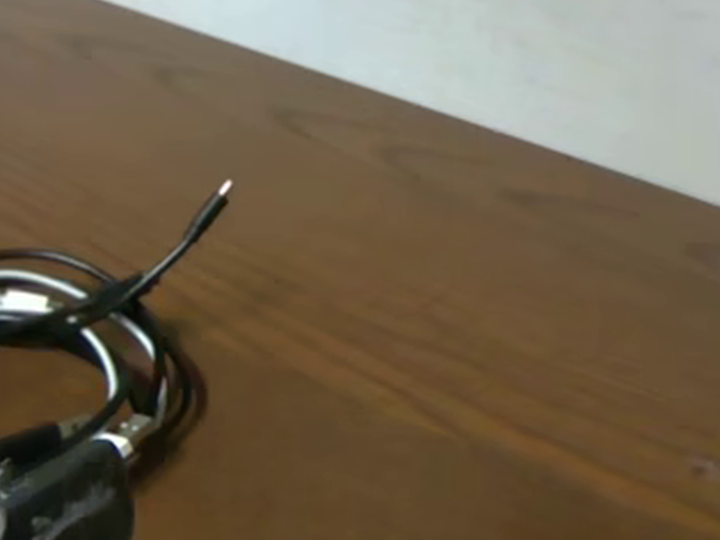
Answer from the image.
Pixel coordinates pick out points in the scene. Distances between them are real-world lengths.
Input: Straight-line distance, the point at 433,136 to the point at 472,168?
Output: About 55 mm, straight-line.
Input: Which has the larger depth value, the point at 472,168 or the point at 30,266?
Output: That's the point at 472,168.
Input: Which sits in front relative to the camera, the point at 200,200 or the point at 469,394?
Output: Should be the point at 469,394.
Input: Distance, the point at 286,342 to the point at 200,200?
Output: roughly 139 mm
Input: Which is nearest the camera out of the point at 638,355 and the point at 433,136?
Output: The point at 638,355, it seems.
